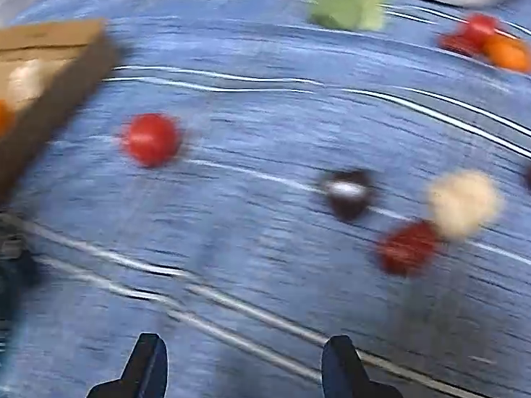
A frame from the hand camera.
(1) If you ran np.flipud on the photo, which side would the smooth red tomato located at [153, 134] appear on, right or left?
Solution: Left.
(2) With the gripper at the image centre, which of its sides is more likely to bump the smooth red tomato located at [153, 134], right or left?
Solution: Left.
